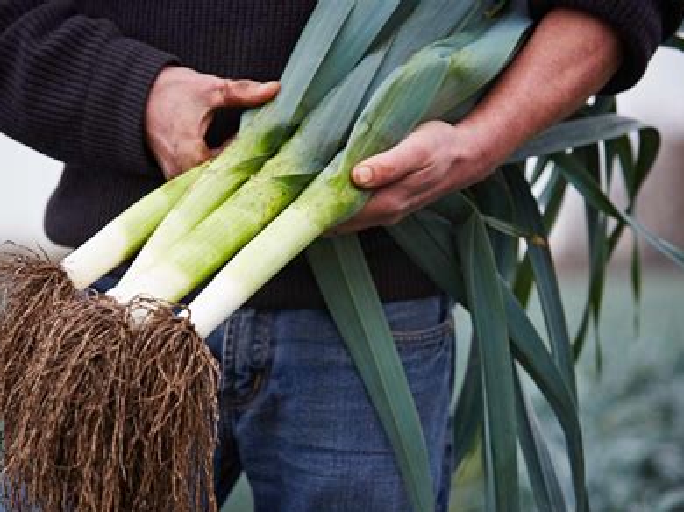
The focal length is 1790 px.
<question>Does the white leek stalk located at (x=367, y=139) fit in 0.3 feet of space side to side?
a) Yes b) No</question>
<answer>a)</answer>
<question>What size is the white leek stalk located at (x=367, y=139) along its longest edge? Round it.</question>
<answer>1 foot</answer>
